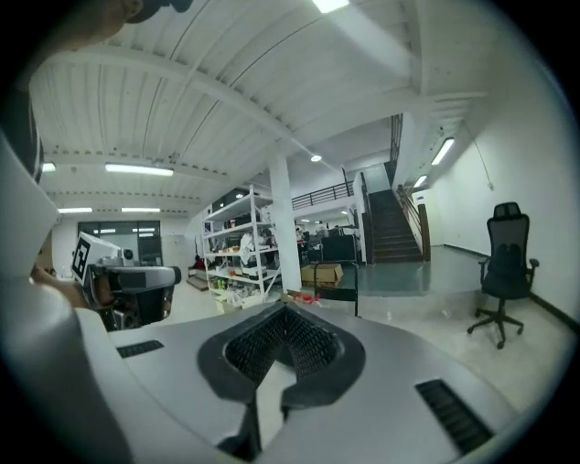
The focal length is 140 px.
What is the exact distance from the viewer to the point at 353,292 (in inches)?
52.17

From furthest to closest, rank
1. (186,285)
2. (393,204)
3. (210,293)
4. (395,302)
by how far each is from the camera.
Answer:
(393,204)
(186,285)
(210,293)
(395,302)

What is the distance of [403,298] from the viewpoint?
1295 mm

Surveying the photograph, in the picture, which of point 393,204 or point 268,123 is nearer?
point 268,123

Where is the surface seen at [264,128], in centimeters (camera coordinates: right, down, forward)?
(-38.2, -162.7, 185.7)

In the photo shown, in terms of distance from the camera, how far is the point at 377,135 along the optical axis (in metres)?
5.223

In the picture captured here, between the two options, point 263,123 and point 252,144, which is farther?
point 252,144

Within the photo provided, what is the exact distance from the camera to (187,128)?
1.423 m

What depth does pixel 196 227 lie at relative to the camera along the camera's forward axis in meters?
5.473

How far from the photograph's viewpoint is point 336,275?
2.072 meters

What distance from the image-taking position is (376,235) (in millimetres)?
3830

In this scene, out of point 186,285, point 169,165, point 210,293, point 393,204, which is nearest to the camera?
point 169,165

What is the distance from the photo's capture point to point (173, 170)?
1.799 metres

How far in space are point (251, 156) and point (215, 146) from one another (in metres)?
0.728

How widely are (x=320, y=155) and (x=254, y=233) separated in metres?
6.551

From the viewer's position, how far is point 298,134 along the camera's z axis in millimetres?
1989

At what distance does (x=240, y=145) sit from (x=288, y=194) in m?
1.256

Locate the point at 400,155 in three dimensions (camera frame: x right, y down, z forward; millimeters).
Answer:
(2997, -2096, 2920)

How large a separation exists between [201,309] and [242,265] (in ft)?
4.356

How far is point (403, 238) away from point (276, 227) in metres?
3.509

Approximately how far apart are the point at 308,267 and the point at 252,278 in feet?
3.569

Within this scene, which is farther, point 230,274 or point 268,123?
point 230,274

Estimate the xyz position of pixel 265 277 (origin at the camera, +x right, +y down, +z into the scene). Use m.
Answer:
(-0.368, 0.698, 2.011)
